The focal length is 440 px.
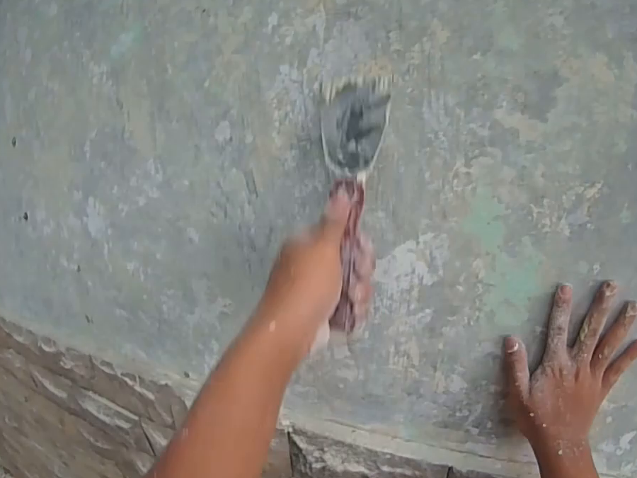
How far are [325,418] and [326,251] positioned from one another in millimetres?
281

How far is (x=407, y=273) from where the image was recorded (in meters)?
0.39

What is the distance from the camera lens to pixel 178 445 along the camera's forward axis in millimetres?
236

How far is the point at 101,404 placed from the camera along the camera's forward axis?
0.67 metres

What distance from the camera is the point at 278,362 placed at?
0.27 m

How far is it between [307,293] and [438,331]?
172mm

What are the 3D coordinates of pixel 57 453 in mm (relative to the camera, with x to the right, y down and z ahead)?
(-762, 555, 959)

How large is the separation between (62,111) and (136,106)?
0.526 ft

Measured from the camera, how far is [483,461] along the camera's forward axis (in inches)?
16.10

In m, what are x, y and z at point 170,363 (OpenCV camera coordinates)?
(-0.217, 0.170, 0.584)

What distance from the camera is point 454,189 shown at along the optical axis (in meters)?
0.35

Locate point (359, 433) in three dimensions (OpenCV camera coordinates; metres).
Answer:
(0.045, 0.224, 0.467)

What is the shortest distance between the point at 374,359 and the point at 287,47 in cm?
32.0

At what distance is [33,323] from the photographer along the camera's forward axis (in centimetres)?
73.1

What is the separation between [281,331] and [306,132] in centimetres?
19.3

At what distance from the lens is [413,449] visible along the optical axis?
43.8 centimetres

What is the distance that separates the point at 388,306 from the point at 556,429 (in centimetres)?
19.6

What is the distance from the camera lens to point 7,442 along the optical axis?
50.13 inches
